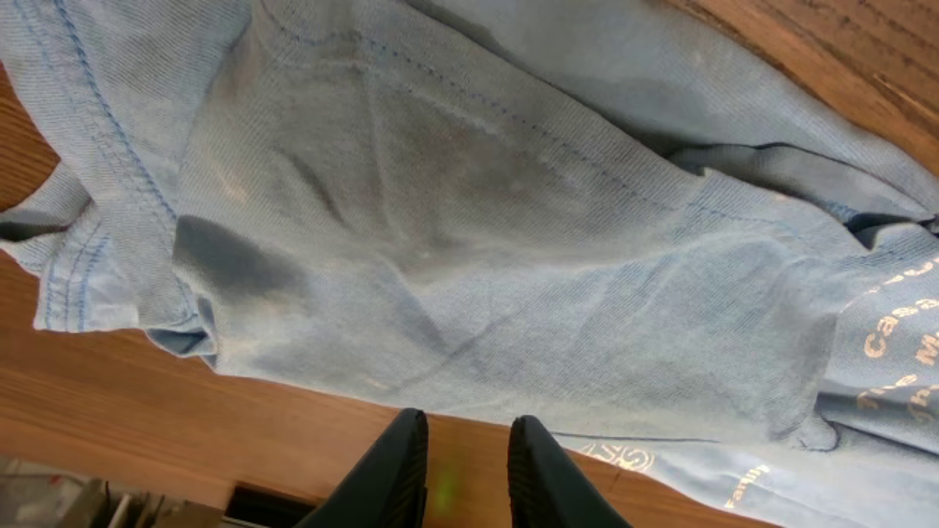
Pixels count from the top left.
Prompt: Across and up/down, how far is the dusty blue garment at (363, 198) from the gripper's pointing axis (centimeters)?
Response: left by 3 cm and up by 3 cm

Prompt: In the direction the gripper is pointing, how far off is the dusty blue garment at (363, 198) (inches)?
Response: 2 in

